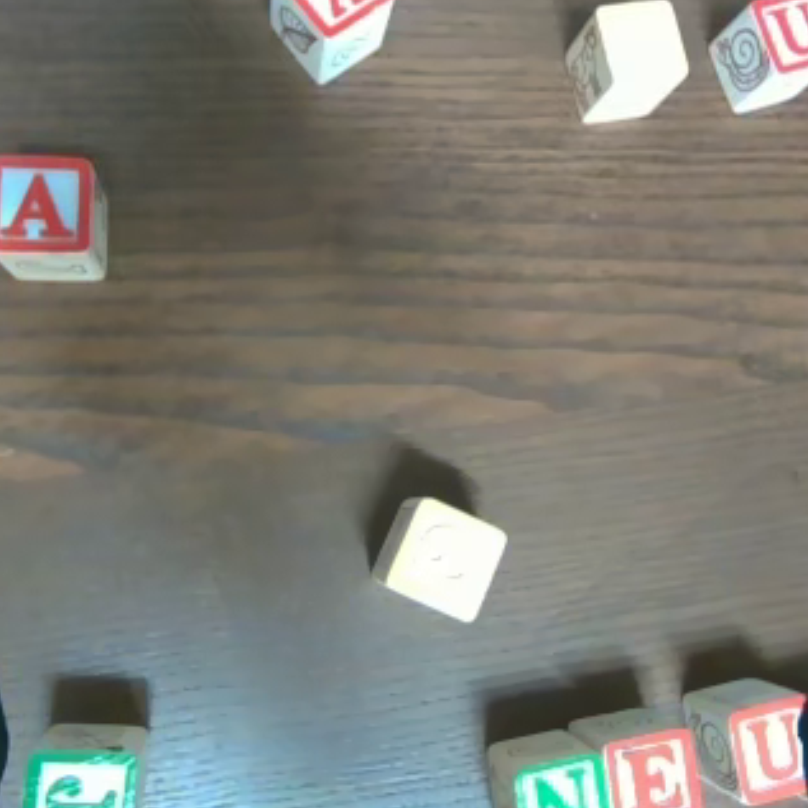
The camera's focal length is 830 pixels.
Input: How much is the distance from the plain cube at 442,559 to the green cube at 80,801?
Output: 4.9 inches
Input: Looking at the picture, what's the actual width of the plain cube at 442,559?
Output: 1.4 inches
